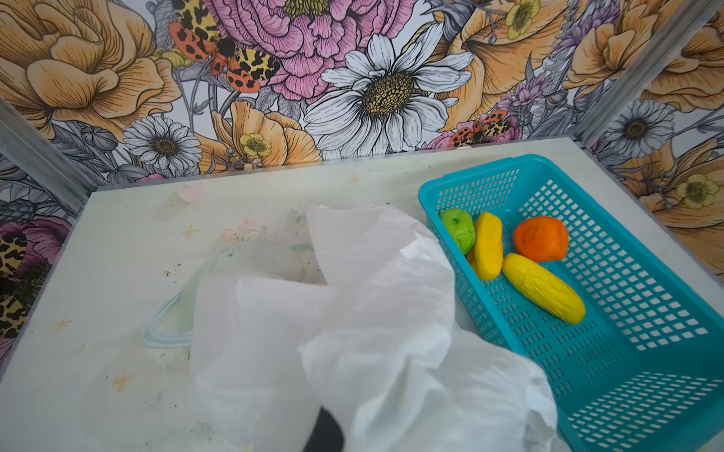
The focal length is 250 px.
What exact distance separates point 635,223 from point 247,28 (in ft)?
2.598

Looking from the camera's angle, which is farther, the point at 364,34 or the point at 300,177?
the point at 300,177

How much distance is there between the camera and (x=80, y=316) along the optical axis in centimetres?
37.8

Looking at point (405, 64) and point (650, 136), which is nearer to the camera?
point (405, 64)

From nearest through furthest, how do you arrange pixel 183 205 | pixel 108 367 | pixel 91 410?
1. pixel 91 410
2. pixel 108 367
3. pixel 183 205

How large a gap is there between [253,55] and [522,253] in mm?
540

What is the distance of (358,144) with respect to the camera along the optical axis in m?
0.589

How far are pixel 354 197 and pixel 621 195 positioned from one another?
1.918ft

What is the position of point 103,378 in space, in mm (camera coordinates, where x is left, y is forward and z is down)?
(329, 335, 200)

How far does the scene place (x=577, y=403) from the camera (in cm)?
33.4

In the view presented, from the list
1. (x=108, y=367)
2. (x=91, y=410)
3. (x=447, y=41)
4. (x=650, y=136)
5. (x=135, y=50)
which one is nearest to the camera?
(x=91, y=410)

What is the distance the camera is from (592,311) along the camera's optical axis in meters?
0.401

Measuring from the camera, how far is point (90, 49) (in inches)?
14.46

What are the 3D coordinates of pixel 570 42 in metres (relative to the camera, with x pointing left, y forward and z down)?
(-0.427, 0.497, -0.320)

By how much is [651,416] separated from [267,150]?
67.0 centimetres

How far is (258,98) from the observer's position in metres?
0.467

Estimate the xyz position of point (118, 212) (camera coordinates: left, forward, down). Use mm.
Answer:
(443, 482, -8)

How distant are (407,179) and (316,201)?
204 mm

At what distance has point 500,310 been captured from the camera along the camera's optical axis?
15.87 inches

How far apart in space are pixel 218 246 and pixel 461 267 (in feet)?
1.304

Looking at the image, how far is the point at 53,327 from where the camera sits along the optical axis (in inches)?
14.51

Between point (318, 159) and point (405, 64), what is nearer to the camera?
point (405, 64)

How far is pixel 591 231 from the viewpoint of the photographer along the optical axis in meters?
0.399
